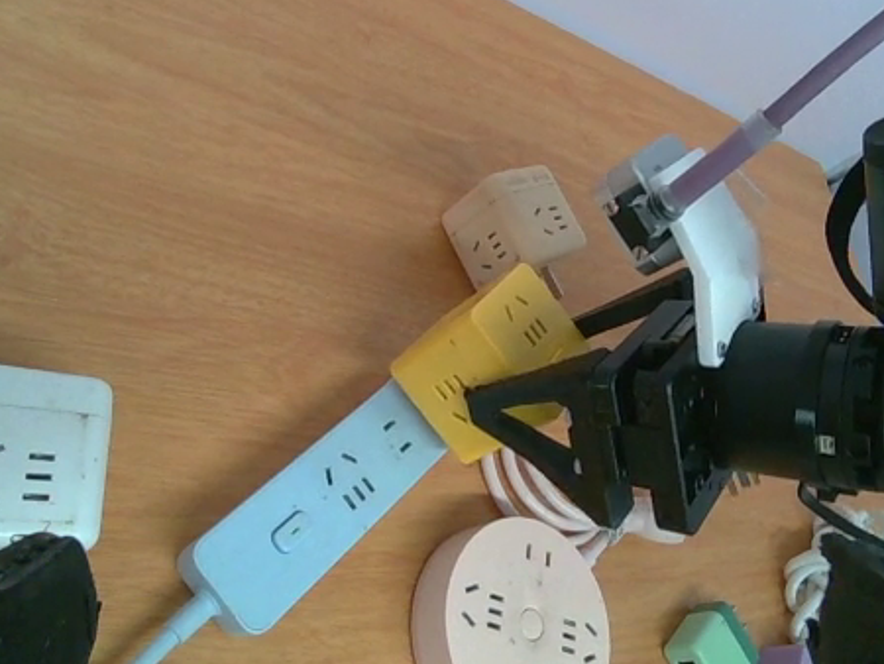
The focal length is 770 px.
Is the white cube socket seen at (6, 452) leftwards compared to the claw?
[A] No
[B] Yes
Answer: [B] Yes
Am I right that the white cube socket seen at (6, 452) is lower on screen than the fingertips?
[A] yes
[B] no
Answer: [B] no
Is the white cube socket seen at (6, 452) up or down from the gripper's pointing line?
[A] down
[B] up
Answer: [A] down
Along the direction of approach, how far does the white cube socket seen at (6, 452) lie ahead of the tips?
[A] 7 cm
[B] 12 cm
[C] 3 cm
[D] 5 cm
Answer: [B] 12 cm
